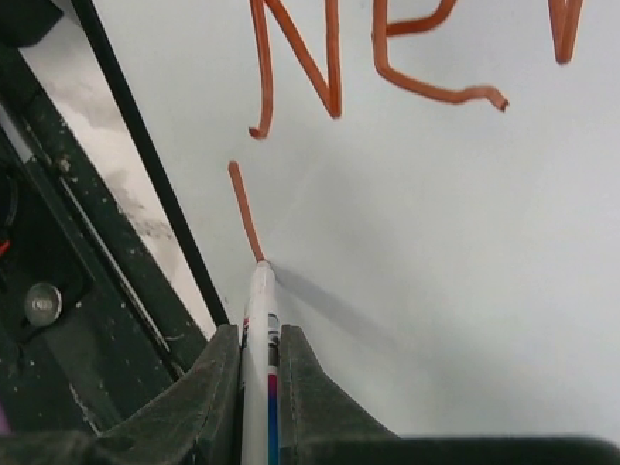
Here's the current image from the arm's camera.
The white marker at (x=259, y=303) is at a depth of 6.3 inches.
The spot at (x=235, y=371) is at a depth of 4.5 inches.
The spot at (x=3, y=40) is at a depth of 15.5 inches.
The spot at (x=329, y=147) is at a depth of 6.3 inches.
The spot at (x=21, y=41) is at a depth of 15.6 inches.
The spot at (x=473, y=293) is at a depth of 7.0 inches.
